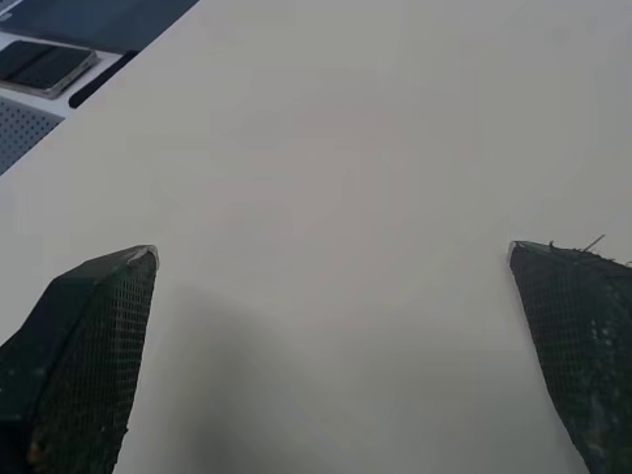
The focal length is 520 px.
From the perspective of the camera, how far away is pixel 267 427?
0.315 ft

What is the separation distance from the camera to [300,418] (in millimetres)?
96

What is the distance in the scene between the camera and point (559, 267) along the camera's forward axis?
8.5 cm

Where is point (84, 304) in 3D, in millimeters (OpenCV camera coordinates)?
(-32, 9, 69)

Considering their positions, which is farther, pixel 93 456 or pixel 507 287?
pixel 507 287

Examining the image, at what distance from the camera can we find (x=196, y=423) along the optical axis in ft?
0.32

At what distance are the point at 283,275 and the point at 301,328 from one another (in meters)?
0.01

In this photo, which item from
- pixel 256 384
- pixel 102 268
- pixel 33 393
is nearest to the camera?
pixel 33 393

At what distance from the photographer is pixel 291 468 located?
9.1 centimetres

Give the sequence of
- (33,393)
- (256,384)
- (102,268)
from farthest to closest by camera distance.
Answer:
(256,384) → (102,268) → (33,393)

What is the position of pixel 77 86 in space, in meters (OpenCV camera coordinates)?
(-0.218, -0.138, 0.456)

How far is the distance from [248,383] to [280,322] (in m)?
0.01

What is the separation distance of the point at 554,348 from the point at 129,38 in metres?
0.50

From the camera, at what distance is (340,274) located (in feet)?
0.38

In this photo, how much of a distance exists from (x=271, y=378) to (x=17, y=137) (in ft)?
3.19

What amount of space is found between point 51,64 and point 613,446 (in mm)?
549

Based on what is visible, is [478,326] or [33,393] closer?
[33,393]

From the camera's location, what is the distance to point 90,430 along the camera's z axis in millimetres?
69

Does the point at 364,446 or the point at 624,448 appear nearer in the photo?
the point at 624,448

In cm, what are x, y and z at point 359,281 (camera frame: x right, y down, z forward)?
(0.9, 1.0, 11.3)

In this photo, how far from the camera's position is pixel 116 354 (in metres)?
0.08

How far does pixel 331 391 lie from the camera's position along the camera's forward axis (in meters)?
0.10
